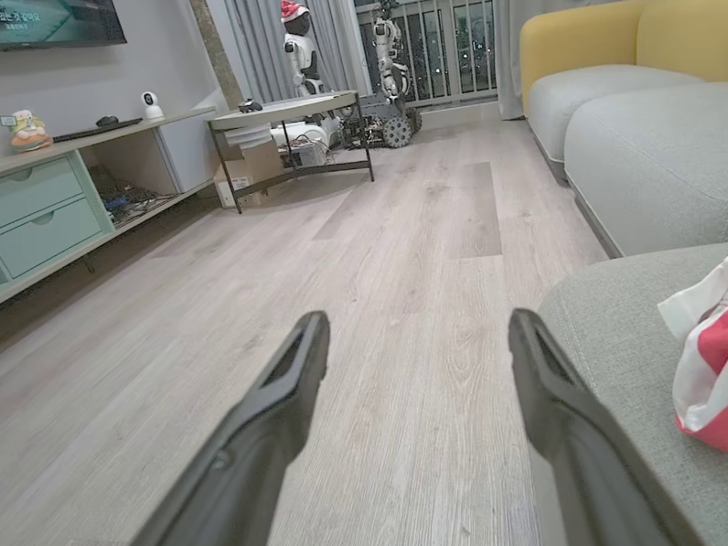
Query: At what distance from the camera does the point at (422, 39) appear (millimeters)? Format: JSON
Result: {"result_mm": 3653}
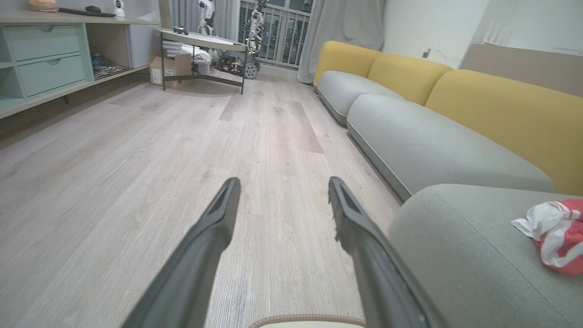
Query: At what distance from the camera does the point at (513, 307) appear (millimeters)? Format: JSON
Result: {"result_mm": 357}
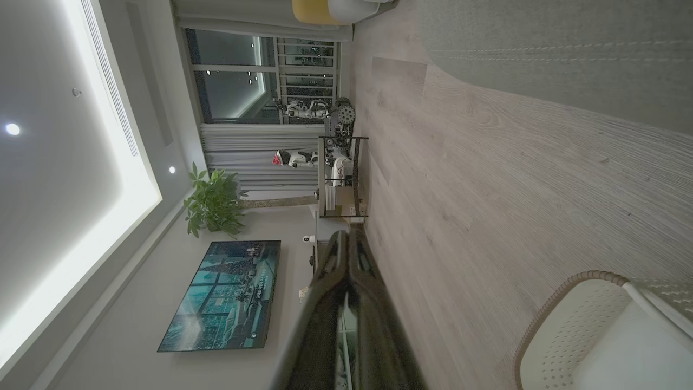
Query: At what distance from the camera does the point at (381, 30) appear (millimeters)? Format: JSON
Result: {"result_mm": 1834}
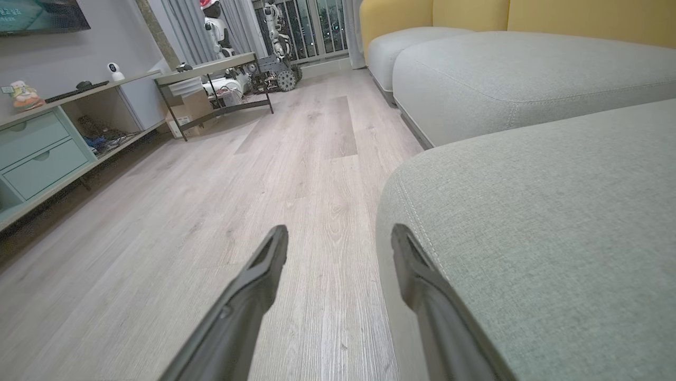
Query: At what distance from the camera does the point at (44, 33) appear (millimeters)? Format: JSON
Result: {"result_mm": 1531}
